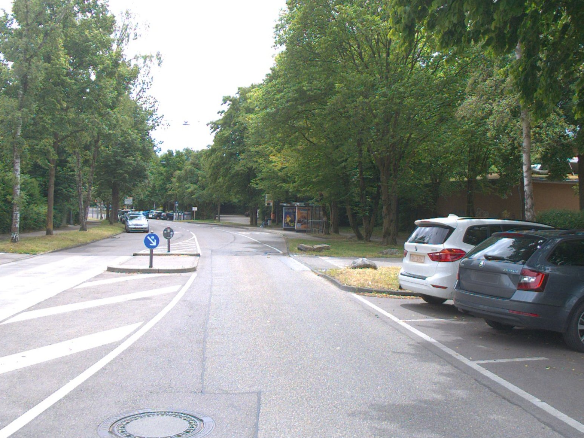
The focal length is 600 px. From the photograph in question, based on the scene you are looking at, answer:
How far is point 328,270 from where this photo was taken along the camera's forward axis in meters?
17.6

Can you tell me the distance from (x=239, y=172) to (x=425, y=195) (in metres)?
31.8

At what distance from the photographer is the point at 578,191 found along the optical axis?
96.7 feet

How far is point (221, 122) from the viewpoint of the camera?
7192 centimetres

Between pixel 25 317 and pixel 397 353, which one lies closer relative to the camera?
pixel 397 353

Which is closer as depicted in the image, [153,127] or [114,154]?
[114,154]

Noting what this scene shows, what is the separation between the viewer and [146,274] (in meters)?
15.3

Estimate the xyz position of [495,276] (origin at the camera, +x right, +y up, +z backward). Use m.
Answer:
(2.62, -0.71, -7.92)

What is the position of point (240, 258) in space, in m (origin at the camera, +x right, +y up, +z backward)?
(-1.83, -1.33, -21.61)

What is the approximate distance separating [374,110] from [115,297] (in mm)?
17336

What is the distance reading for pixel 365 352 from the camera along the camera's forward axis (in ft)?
23.4

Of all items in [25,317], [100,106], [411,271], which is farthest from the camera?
[100,106]

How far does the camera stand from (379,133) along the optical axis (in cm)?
2707

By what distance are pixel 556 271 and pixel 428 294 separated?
4.27 meters

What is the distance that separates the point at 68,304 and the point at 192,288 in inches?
122

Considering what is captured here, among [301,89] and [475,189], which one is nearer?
[301,89]

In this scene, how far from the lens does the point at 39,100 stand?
25.7 meters

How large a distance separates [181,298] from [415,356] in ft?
17.6

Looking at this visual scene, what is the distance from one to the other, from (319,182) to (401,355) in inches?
1166

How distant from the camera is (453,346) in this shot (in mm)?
7586

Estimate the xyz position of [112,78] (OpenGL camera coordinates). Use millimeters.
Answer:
(-8292, 6194, -27654)

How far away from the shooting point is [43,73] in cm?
2263

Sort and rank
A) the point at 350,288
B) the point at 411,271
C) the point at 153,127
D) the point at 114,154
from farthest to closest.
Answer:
1. the point at 153,127
2. the point at 114,154
3. the point at 350,288
4. the point at 411,271
